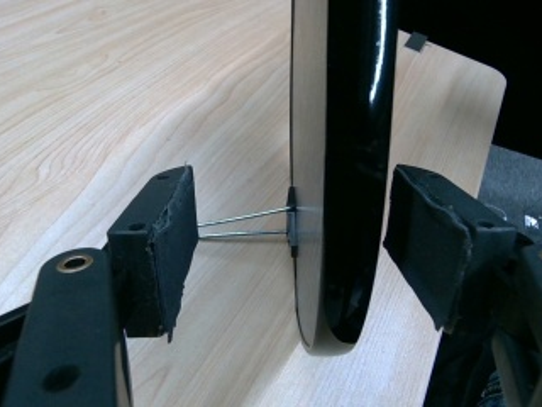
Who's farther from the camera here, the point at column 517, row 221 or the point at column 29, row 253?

the point at column 517, row 221

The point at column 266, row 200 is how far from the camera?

26.5 centimeters

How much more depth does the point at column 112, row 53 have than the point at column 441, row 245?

26.8 centimeters

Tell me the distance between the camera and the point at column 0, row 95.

29.0 centimeters

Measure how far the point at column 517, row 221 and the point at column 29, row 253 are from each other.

139.7 centimeters

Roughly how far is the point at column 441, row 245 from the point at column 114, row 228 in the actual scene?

7.2 centimeters

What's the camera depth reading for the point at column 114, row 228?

7.8 centimeters

